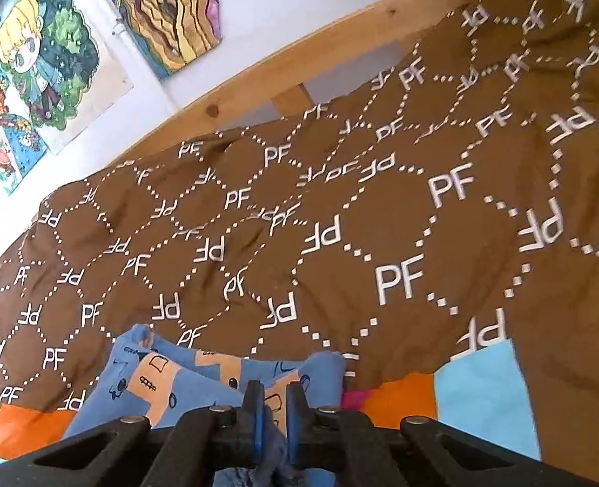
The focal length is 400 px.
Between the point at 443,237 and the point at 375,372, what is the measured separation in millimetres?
94

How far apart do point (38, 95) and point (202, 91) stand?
378 mm

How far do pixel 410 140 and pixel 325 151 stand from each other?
14.3cm

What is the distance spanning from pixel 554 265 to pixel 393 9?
0.39 meters

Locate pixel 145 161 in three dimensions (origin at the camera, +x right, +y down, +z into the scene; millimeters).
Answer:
(-219, -123, 545)

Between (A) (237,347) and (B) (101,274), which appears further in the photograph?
(B) (101,274)

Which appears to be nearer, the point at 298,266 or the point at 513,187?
the point at 513,187

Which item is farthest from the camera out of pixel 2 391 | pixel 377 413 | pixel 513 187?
pixel 2 391

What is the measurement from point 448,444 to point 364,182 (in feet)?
0.83

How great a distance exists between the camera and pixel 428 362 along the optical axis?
209 mm

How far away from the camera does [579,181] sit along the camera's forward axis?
0.619ft

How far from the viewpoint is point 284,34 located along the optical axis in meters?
0.54

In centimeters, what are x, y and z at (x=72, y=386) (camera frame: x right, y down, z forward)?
(-24.1, 14.6, 35.9)

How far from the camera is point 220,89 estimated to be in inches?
21.14

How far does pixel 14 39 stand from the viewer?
597 mm

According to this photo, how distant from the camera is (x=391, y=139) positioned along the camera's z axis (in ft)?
1.23

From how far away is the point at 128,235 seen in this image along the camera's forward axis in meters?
0.48

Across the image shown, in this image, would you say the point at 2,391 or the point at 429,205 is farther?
the point at 2,391

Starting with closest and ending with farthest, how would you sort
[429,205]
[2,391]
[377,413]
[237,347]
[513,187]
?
[377,413] → [513,187] → [429,205] → [237,347] → [2,391]

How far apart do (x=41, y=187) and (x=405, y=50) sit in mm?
795

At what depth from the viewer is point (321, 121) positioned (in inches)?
18.93

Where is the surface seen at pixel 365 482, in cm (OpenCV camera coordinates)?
(1.2, 4.0, 5.9)

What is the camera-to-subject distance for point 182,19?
1.797ft
